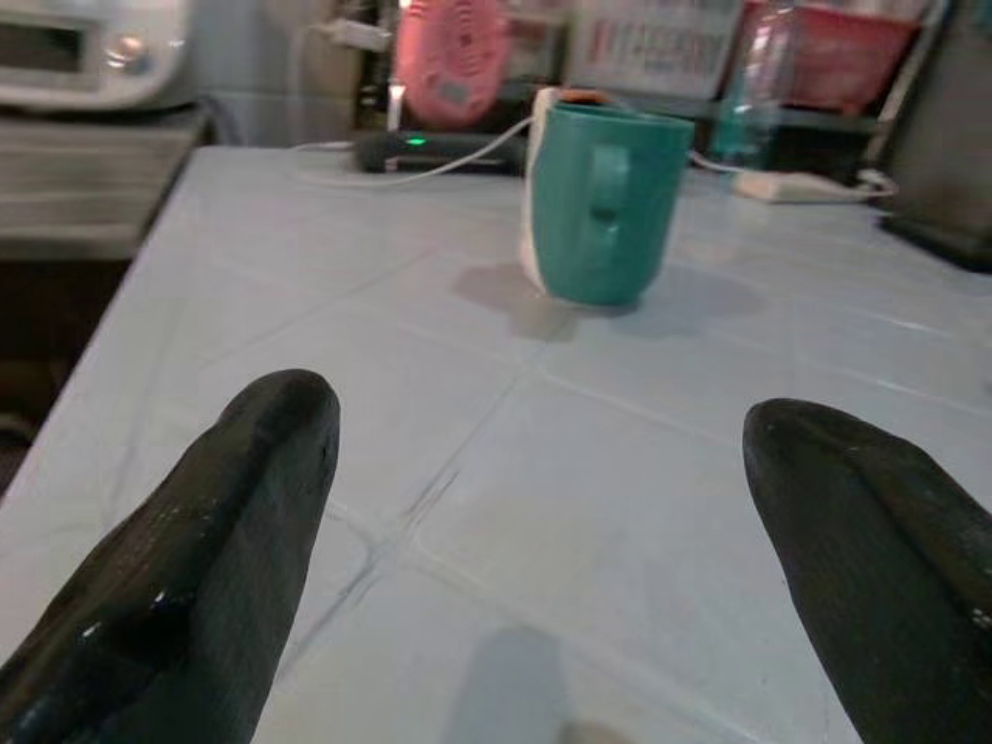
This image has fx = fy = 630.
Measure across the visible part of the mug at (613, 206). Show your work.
Actual size ≈ 7.3 cm
Endpoints: (524, 185), (672, 221)
Size in the image = √((672 − 524)² + (221 − 185)²) = 152 px
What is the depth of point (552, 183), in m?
0.290
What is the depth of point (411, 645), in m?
0.146
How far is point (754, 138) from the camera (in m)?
0.721
